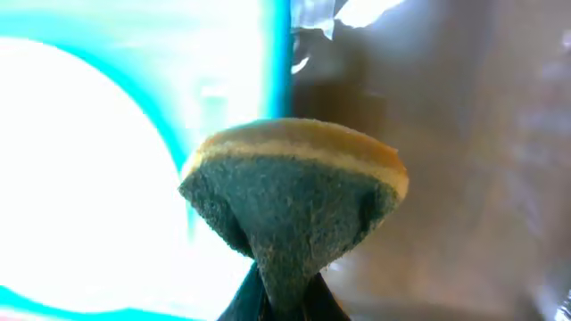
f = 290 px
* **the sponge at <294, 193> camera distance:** 6.9 cm
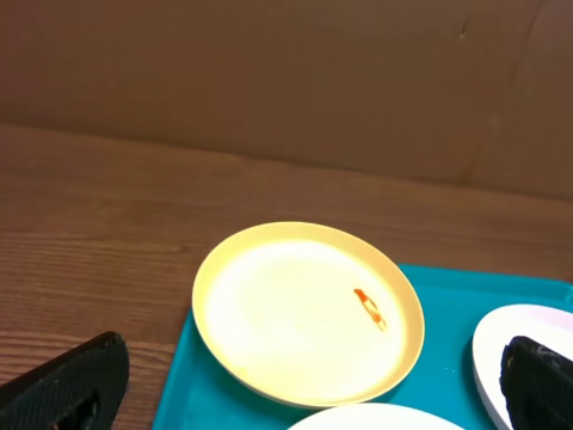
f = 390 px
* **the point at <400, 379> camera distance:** 26.2 cm
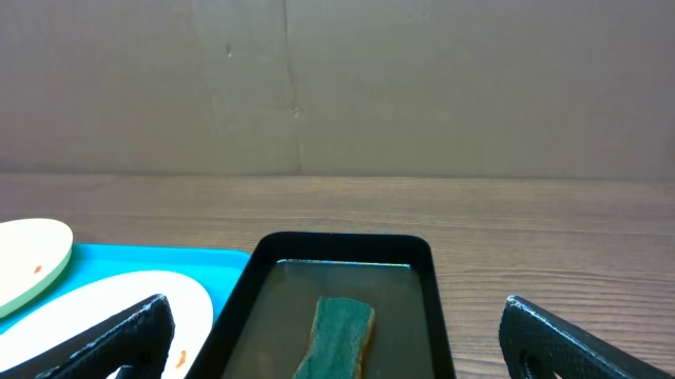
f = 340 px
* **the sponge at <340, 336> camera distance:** 28.1 cm
